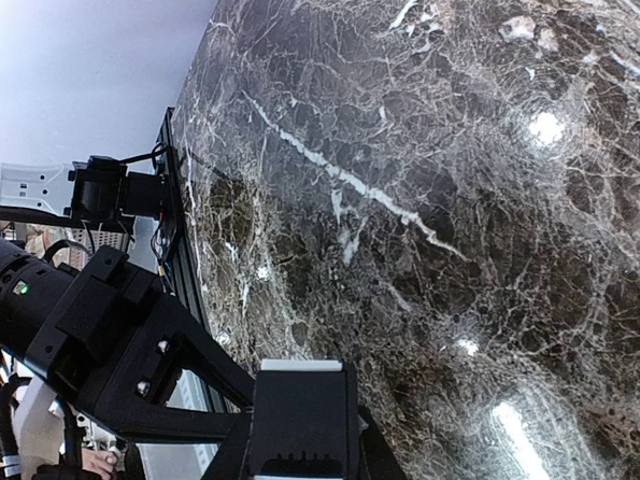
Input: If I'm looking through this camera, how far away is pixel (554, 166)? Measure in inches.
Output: 4.4
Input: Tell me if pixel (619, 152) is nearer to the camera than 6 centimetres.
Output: No.
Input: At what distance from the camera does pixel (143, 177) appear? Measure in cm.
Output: 46.7
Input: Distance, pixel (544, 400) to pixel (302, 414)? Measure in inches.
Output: 3.6
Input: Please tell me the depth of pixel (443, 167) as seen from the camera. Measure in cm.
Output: 15.0
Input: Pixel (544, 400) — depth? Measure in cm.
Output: 10.4
